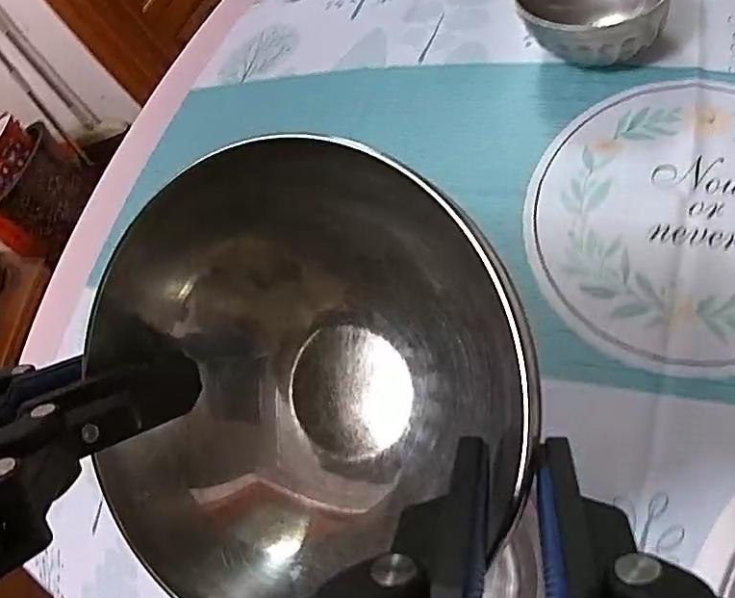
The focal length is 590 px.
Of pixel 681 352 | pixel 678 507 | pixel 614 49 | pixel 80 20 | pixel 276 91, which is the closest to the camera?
pixel 678 507

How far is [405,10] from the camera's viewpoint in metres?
0.491

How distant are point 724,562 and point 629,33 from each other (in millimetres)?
305

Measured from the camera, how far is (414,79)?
1.436ft

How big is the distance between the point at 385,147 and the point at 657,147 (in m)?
0.190

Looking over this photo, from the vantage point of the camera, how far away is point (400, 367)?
0.162 m

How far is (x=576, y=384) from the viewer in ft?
0.926

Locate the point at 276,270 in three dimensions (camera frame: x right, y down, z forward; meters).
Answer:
(-0.026, -0.008, 0.168)

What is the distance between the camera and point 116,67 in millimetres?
1300

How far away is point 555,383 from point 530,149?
15.7 centimetres

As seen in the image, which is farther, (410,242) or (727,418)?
(727,418)

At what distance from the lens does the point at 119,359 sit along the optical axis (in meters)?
0.161

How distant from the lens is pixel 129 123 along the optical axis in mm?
1511

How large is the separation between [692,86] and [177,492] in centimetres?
37.2

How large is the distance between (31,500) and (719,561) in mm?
247

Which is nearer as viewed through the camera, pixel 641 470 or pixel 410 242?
pixel 410 242

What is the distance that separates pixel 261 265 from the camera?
0.548 ft

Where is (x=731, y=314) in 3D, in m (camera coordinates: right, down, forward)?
(0.184, 0.008, 0.258)

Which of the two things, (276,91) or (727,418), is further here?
(276,91)

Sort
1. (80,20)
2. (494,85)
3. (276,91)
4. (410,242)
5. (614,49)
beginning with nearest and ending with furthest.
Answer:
(410,242) < (614,49) < (494,85) < (276,91) < (80,20)

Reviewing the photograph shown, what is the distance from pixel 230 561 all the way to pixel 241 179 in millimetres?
103

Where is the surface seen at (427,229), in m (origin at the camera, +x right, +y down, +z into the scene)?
(0.014, -0.016, 0.134)

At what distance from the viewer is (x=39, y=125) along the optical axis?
130.4cm
